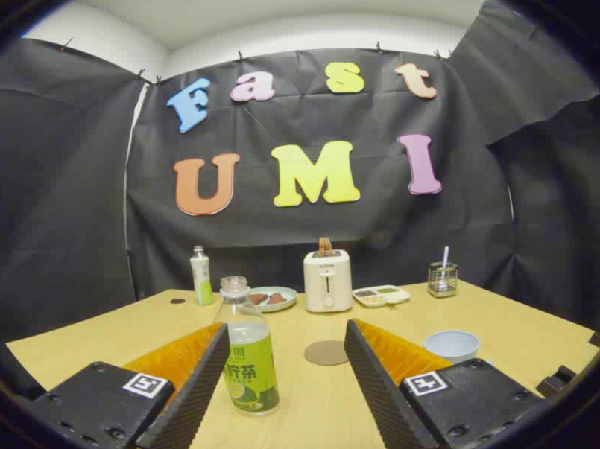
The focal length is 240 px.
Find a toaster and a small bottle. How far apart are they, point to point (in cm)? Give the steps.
Toaster: pixel (327, 281), depth ~ 57.5 cm
Small bottle: pixel (201, 277), depth ~ 68.4 cm
Offset in the image plane ~ 36.1 cm
Depth offset = 68.4 - 57.5 = 10.9 cm
Straight-line distance = sqrt(offset in the image plane**2 + depth offset**2) = sqrt(36.1**2 + 10.9**2) = 37.7 cm
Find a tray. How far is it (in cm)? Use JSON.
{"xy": [381, 295], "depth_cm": 62.0}
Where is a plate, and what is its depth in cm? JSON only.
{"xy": [291, 300], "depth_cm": 64.5}
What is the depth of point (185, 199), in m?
0.955
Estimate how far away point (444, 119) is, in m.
0.830
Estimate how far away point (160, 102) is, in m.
1.021
